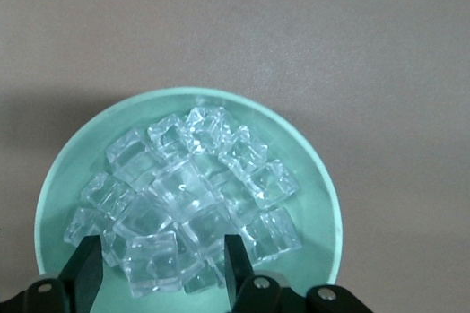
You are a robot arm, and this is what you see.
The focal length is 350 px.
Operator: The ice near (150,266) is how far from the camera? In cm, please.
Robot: The ice near (150,266) sits about 17.4 centimetres away.
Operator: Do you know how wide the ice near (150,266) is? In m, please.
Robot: Probably around 0.027 metres.
